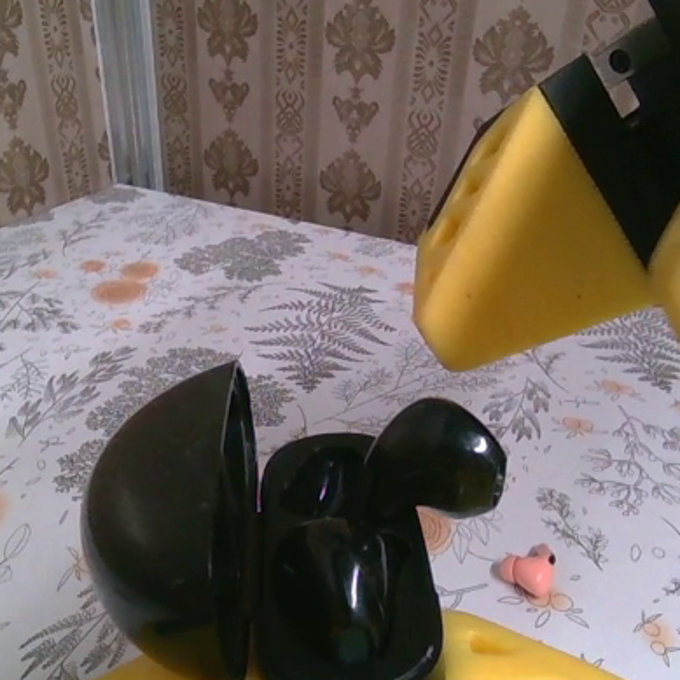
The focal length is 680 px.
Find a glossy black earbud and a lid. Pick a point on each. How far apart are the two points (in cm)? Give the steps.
Glossy black earbud: at (434, 458), depth ≈ 8.0 cm
Lid: at (170, 502), depth ≈ 6.6 cm
Gap in the image plane ≈ 2.8 cm
Depth gap = 8.0 - 6.6 = 1.4 cm
Total distance = √(gap in the image plane² + depth gap²) = √(2.8² + 1.4²) = 3.1 cm
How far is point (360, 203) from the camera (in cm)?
69.5
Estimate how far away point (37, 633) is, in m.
0.259
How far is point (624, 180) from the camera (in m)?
0.155
